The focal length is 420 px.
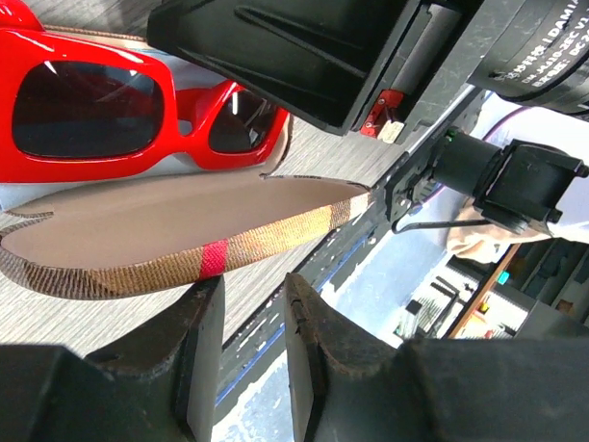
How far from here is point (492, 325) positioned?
3.285 metres

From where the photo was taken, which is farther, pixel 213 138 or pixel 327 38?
pixel 213 138

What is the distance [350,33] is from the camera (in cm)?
13.9

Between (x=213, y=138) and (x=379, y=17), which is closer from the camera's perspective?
(x=379, y=17)

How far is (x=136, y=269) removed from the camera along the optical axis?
0.091 m

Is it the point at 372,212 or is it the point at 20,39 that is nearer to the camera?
the point at 20,39

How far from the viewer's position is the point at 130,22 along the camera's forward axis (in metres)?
0.154

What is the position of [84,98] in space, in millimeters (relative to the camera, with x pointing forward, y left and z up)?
(122, 64, 37)

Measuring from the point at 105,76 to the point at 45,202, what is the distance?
0.148ft

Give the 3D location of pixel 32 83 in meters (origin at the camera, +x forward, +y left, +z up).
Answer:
(0.110, 0.073, 0.039)

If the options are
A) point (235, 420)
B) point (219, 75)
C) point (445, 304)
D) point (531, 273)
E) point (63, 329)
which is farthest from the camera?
point (531, 273)

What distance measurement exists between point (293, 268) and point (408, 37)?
10.66 inches

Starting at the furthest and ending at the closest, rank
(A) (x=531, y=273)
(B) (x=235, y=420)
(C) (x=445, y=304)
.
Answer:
(A) (x=531, y=273) → (C) (x=445, y=304) → (B) (x=235, y=420)

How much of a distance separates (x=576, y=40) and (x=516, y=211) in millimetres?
328

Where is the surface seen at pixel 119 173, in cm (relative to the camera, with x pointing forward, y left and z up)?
(14.1, 6.1, 1.7)

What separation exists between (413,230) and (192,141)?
517mm

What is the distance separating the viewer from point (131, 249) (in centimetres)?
9.8

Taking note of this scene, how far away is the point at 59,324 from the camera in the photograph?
7.73 inches

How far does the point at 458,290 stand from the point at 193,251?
3453mm

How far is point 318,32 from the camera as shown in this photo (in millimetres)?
139

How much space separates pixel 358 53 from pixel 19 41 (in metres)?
0.101

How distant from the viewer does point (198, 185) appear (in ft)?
0.500

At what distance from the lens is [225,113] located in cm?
16.4
